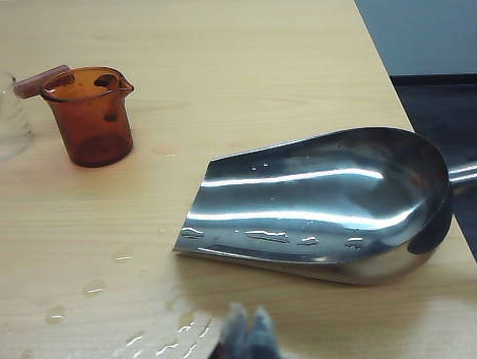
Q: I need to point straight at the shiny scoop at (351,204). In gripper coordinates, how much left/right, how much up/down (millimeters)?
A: Right by 42 mm, then down by 102 mm
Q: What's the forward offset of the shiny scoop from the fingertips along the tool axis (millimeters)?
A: 166 mm
